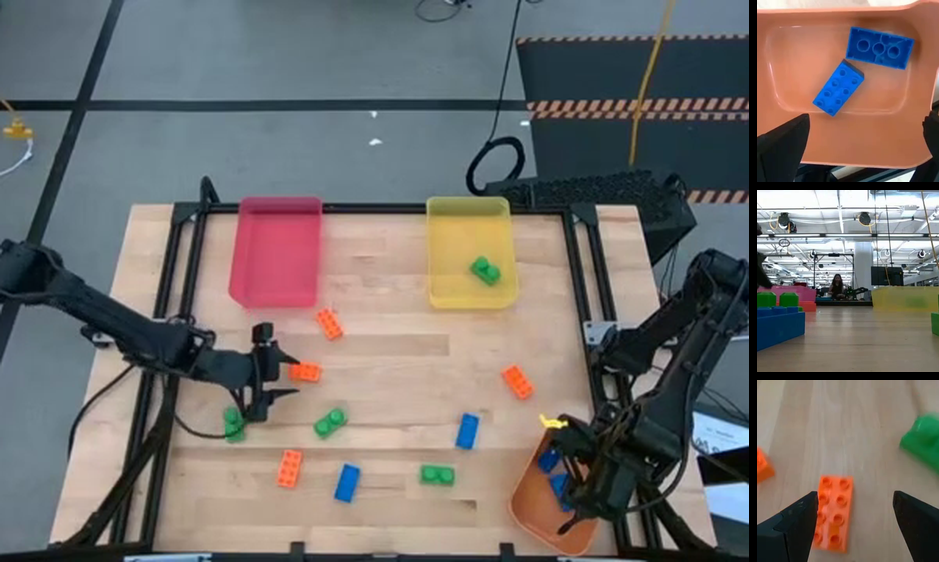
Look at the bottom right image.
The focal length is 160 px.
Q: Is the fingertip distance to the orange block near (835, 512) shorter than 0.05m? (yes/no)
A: Yes
